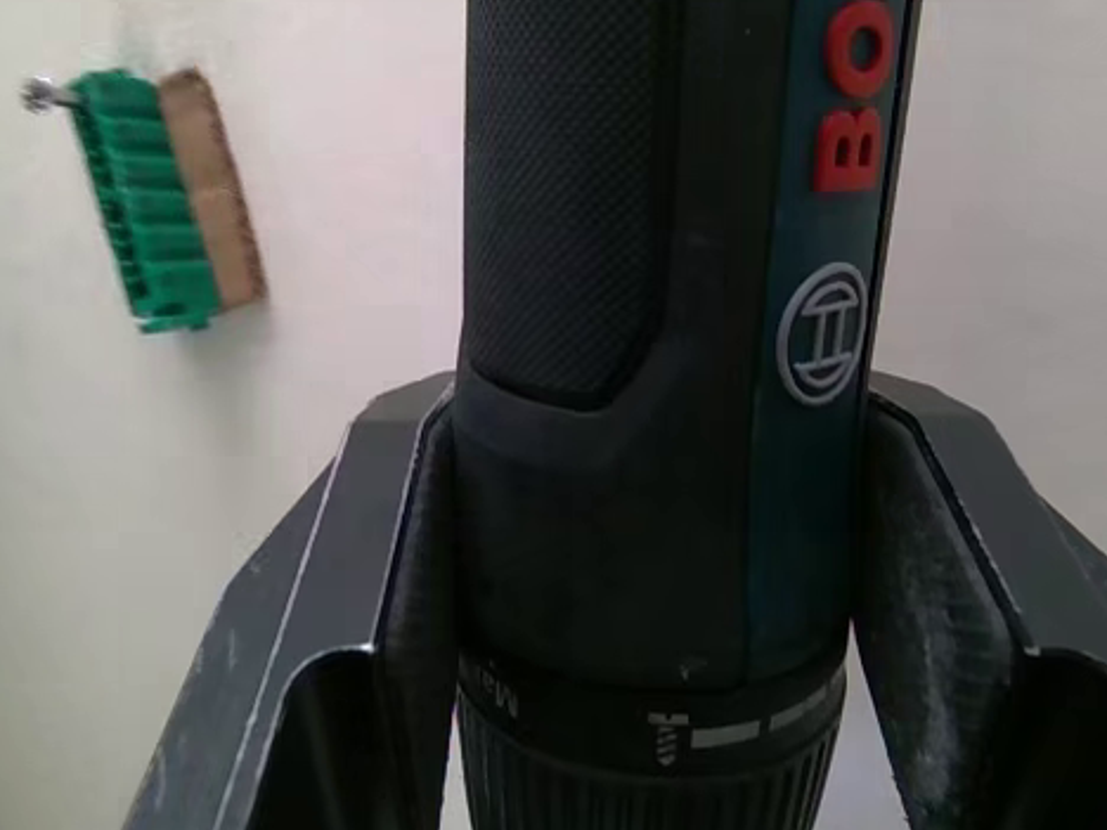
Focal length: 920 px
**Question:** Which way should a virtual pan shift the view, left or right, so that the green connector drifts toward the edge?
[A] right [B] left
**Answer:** A

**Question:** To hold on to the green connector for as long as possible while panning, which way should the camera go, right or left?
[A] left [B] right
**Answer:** A

